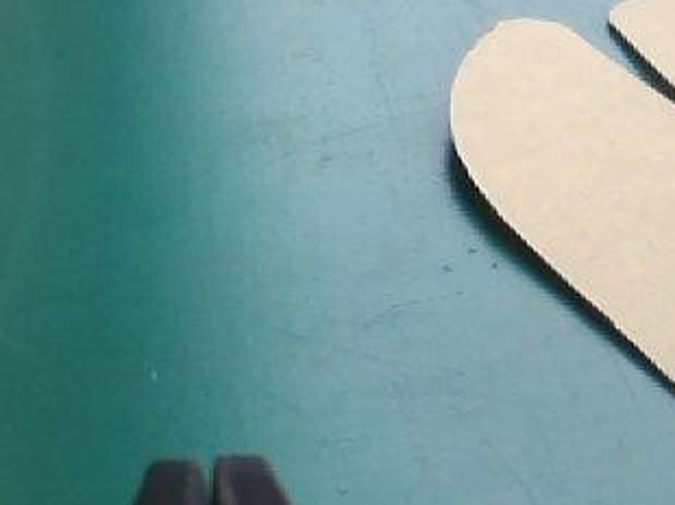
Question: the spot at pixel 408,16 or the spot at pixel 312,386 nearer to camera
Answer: The nearer one is the spot at pixel 312,386.

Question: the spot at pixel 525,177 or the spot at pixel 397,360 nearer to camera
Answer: The nearer one is the spot at pixel 397,360.

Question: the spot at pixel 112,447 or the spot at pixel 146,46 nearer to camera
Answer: The nearer one is the spot at pixel 112,447.

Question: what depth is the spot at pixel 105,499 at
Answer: About 32.4 cm.

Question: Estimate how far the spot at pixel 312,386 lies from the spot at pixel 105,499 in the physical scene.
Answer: I get 7.8 cm.

